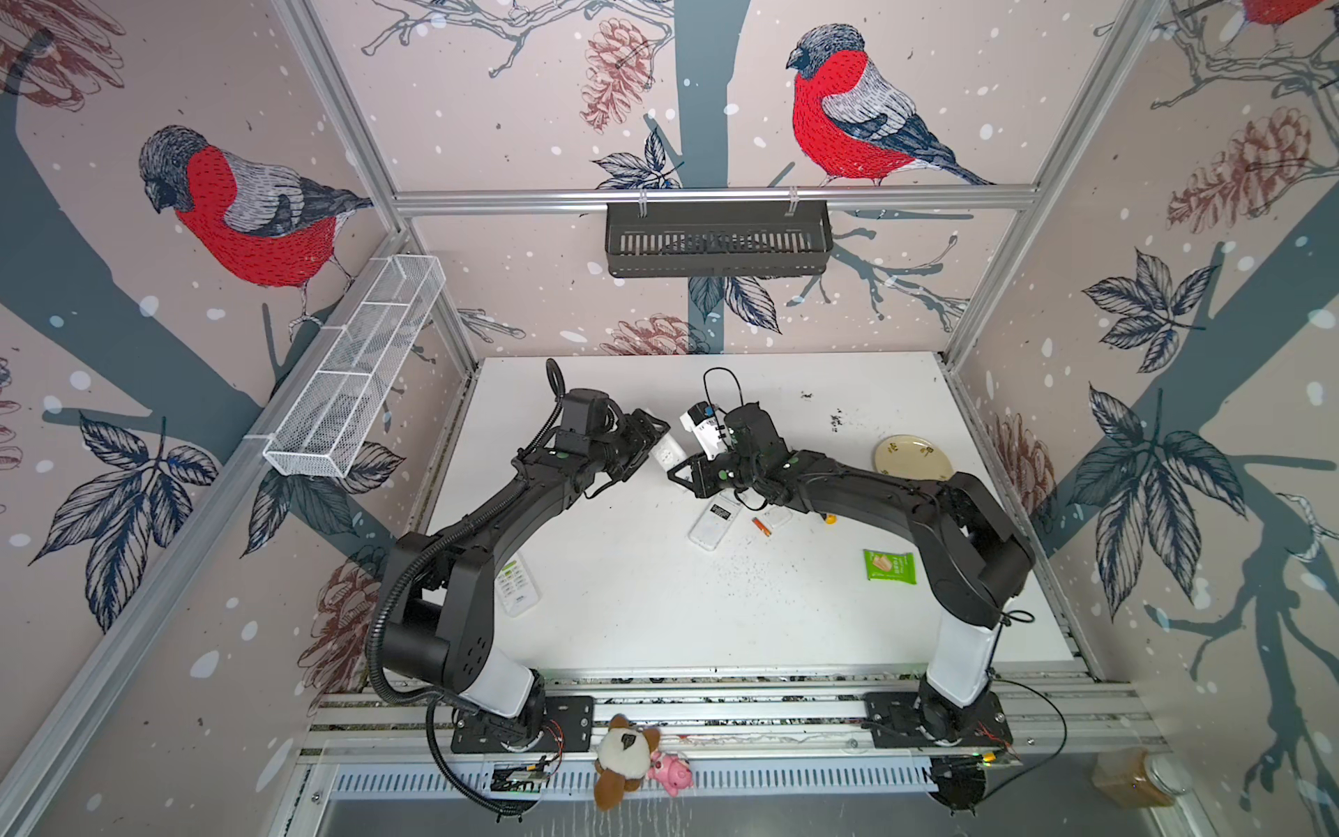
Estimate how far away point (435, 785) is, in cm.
70.4
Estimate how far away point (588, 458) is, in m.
0.70
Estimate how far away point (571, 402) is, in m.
0.69
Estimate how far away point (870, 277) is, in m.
1.11
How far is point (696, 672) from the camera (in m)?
0.81
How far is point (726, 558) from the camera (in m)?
0.91
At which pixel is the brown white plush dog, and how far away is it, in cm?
(625, 751), 69.3 cm
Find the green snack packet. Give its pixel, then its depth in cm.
(895, 566), 88.4 cm
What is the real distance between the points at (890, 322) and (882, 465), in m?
0.37
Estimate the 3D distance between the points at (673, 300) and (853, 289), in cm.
40.3
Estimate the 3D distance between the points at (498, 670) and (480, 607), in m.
0.17
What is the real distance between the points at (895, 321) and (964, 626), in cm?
82.3
